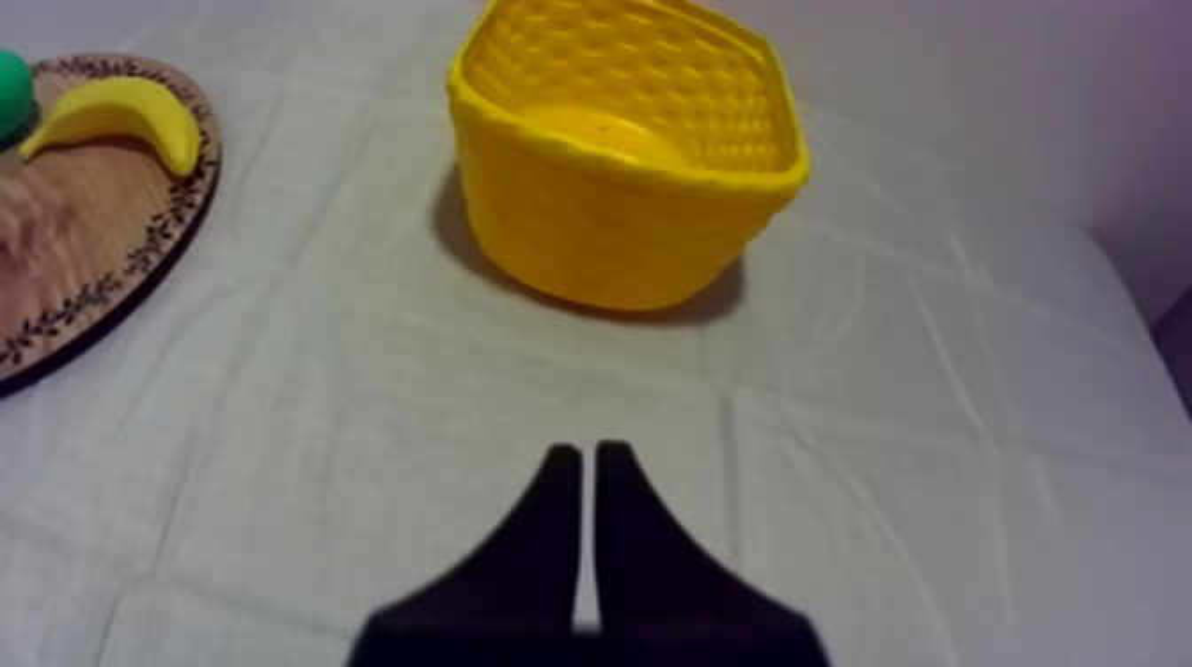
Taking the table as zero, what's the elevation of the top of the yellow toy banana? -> Its top is 3.9 centimeters up.
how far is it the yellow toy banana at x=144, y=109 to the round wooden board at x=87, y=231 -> approx 7.7 centimeters
